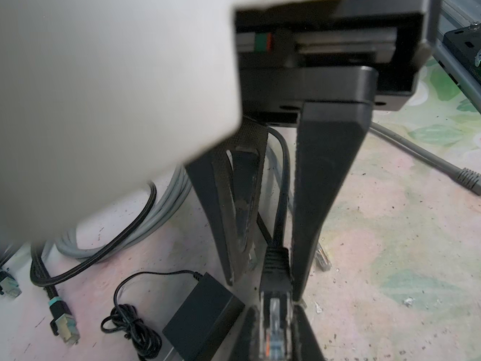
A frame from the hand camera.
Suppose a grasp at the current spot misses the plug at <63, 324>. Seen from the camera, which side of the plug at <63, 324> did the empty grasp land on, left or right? Right
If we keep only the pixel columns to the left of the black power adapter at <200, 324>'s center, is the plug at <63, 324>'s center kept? Yes
